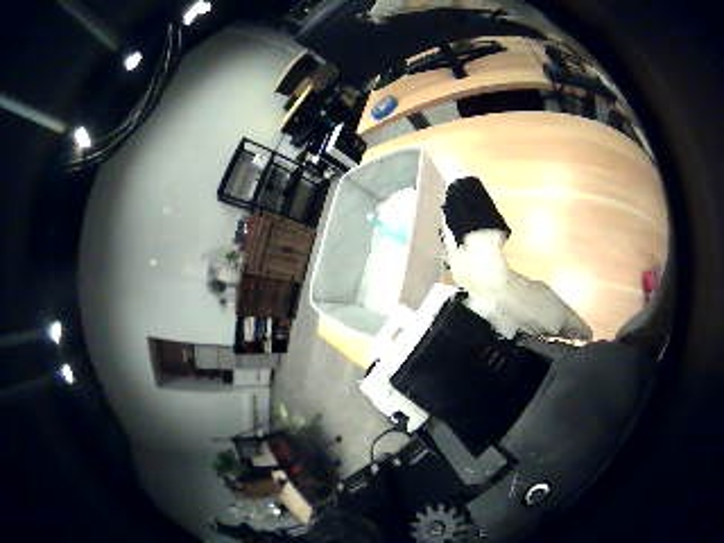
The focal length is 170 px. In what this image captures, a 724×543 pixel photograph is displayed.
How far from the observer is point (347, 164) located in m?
2.01

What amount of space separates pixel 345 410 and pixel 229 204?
9.276 feet

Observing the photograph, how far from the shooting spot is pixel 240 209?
2002 millimetres

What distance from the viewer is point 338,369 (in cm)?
153.9

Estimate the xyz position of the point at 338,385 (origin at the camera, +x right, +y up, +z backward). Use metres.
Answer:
(-0.206, -1.188, -1.491)

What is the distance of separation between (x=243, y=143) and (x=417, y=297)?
2.71 m

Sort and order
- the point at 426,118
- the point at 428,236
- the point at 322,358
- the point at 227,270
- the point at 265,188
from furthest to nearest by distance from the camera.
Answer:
the point at 265,188, the point at 227,270, the point at 322,358, the point at 426,118, the point at 428,236

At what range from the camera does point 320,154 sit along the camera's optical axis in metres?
2.01

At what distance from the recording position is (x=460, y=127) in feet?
1.15

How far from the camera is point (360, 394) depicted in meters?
1.27

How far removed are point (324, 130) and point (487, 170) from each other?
8.458 feet

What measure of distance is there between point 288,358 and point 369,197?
2.72 metres

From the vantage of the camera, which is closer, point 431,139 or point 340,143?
point 431,139

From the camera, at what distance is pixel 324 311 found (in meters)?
0.35

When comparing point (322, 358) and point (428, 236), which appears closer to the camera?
point (428, 236)

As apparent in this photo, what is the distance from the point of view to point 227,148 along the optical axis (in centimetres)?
173.2

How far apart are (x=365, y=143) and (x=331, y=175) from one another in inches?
27.50

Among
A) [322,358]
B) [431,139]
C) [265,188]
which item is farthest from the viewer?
[265,188]

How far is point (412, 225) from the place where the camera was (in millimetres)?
236

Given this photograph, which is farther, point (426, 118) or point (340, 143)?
point (340, 143)

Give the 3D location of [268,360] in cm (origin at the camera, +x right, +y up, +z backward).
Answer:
(-149.2, -154.3, -238.5)

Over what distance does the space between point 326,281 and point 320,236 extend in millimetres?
2014

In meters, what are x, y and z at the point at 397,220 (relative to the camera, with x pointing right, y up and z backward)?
(0.081, 0.099, -0.349)
